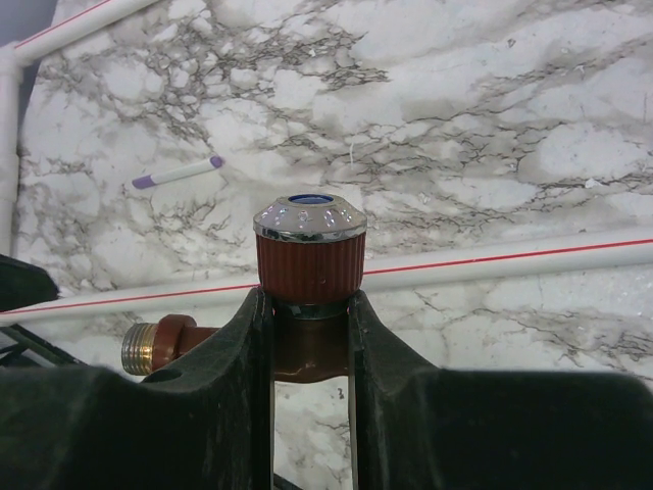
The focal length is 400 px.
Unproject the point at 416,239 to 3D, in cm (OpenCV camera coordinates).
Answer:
(7.4, -0.7, 33.9)

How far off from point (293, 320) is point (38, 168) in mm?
603

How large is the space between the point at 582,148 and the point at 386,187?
0.15m

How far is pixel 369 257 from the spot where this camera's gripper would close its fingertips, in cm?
20.8

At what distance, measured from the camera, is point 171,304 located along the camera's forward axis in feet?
1.40

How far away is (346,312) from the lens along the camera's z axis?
13.5 centimetres

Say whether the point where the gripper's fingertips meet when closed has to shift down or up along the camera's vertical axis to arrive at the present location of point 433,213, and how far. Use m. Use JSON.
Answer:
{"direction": "up", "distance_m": 0.048}

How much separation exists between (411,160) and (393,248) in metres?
0.08

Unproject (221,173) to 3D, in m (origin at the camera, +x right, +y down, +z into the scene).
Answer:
(-0.116, -0.080, 0.428)

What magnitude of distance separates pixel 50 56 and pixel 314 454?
2.137 feet

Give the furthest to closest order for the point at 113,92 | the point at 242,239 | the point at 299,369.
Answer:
the point at 113,92 > the point at 242,239 > the point at 299,369

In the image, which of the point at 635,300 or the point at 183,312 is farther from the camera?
the point at 183,312

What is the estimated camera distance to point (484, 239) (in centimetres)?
31.8

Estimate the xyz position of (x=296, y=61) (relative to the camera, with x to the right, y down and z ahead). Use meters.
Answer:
(-0.034, -0.191, 0.408)

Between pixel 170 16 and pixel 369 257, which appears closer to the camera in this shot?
pixel 369 257

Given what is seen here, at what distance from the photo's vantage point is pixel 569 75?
1.005ft

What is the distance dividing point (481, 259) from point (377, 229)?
0.304 feet

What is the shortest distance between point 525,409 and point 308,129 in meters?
0.39

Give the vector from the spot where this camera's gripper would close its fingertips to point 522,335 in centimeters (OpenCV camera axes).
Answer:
(15.1, 4.6, 14.9)

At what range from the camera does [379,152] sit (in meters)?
0.36

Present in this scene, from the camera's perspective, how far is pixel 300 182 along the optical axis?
0.39 m

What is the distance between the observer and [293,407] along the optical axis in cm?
36.4

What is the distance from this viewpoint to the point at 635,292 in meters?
0.27

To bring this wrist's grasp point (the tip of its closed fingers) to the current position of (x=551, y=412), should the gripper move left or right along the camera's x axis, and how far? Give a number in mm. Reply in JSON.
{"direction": "right", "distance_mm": 23}

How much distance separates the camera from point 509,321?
0.30 metres

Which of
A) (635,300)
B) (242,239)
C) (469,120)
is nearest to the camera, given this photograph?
(635,300)

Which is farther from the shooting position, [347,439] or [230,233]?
[230,233]
